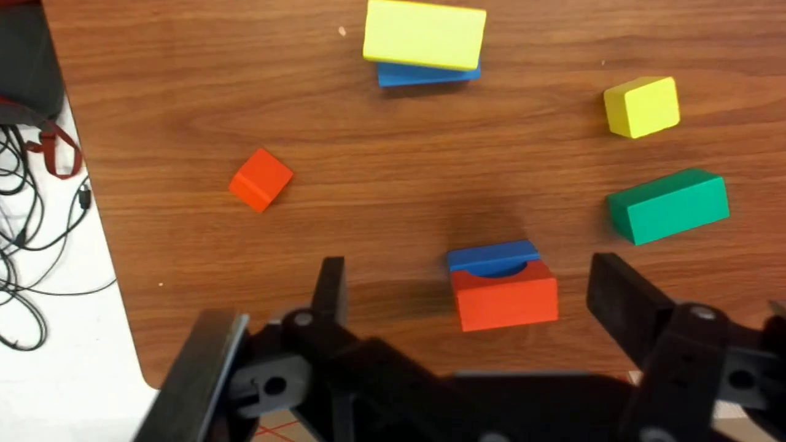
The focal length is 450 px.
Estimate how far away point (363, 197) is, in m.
0.321
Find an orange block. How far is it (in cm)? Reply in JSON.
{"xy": [507, 301], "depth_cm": 28.0}
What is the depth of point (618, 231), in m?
0.320
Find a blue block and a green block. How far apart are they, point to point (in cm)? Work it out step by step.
Blue block: at (492, 253), depth ≈ 31.5 cm
Green block: at (672, 212), depth ≈ 29.1 cm
Offset across the image ≈ 11.5 cm
Depth offset = 31.5 - 29.1 = 2.4 cm
Distance = sqrt(offset across the image^2 + depth offset^2) = sqrt(11.5^2 + 2.4^2) = 11.7 cm
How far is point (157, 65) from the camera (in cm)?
29.0
